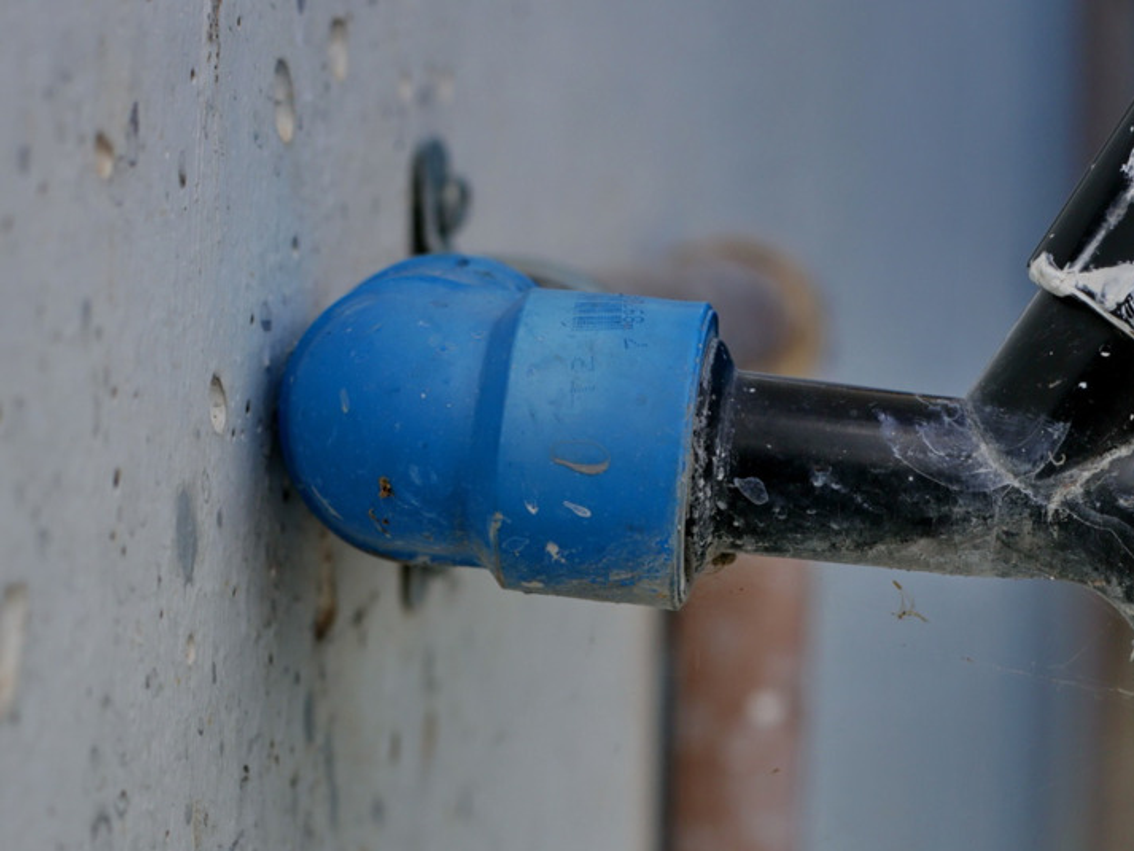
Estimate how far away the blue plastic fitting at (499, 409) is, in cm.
50.7
